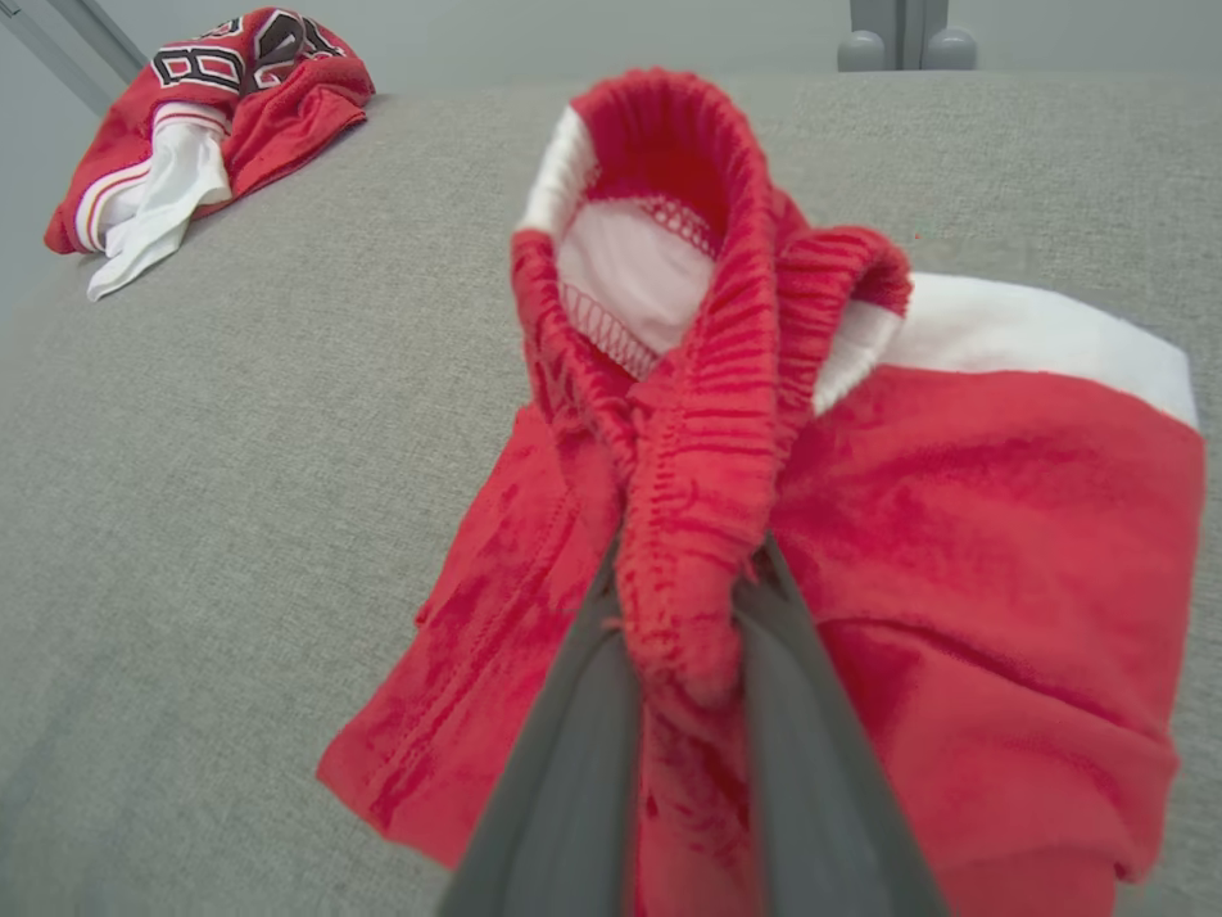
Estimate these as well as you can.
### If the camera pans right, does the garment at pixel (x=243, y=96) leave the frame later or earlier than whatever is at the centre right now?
Earlier.

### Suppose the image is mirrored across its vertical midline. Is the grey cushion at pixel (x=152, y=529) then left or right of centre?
Right.

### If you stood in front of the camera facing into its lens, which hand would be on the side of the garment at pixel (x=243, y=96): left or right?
Right.

